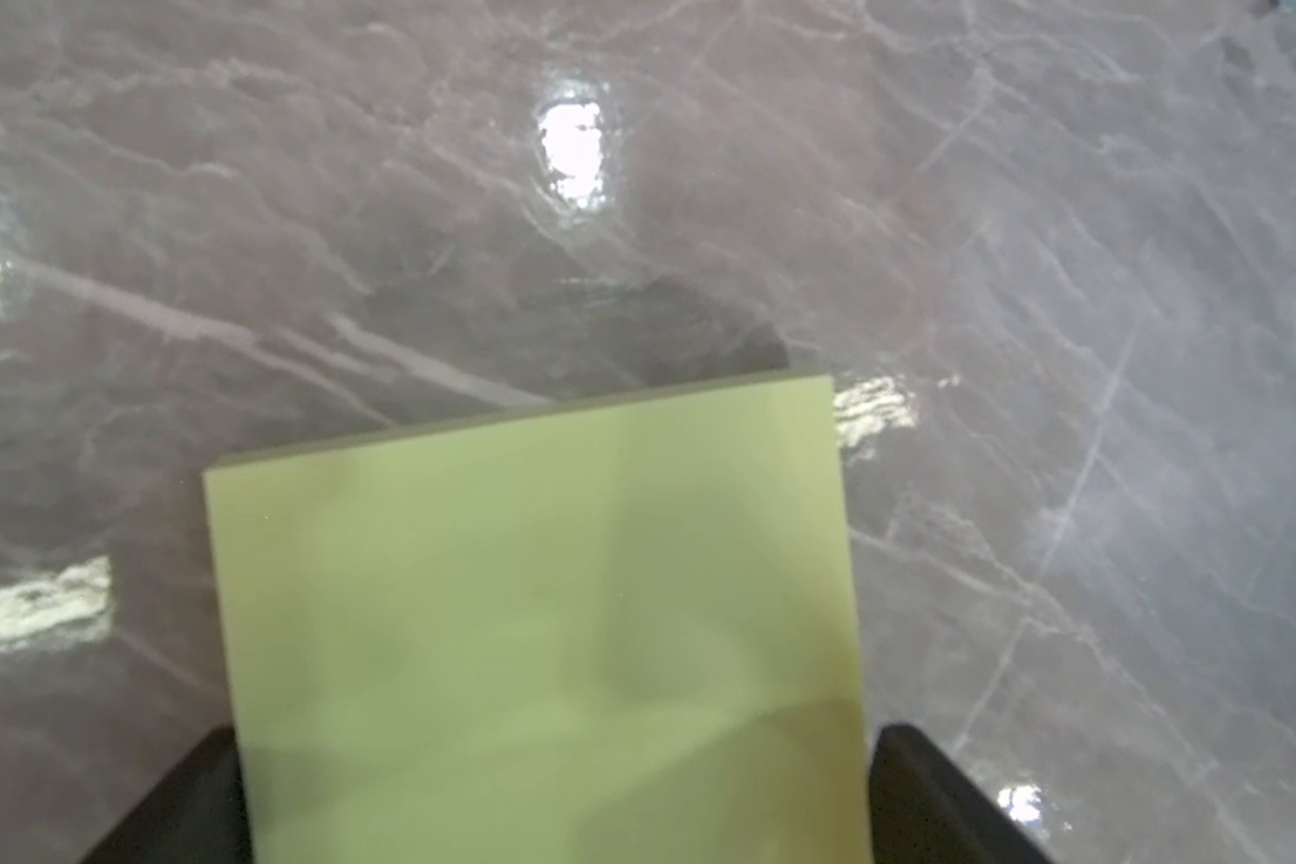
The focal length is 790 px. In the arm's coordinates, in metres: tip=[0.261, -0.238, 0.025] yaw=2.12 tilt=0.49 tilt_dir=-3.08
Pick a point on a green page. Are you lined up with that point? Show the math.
Green page: pixel (541, 621)
Where the gripper would land: (569, 769)
Gap right in the image ≈ -0.003 m
Gap up in the image ≈ 0.018 m
Image right, in the arm's axes = (cos(yaw), sin(yaw)) = (cos(2.12), sin(2.12)) = (-0.522, 0.853)
Image up, in the arm's axes = (-sin(yaw), cos(yaw)) = (-0.853, -0.522)
Move = gap right × image right + gap up × image up = -0.003 × (-0.522, 0.853) + 0.018 × (-0.853, -0.522) = (-0.014, -0.012) m
Goal = tip + move = (0.261, -0.238) + (-0.014, -0.012) = (0.247, -0.250) m
Distance to move = √((-0.014)² + (-0.012)²) = 0.018 m
Lined up (within 0.02 m)? 0.018 < 0.02, so yes
